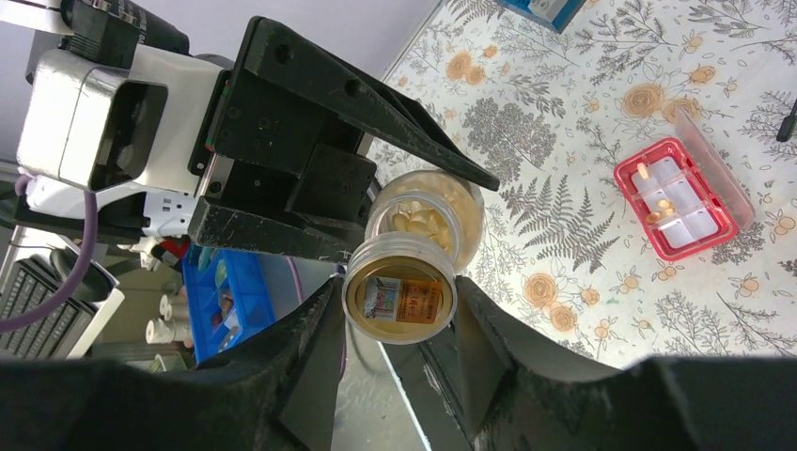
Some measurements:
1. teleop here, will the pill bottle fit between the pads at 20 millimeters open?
Nope
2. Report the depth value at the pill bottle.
That's 134 millimeters.
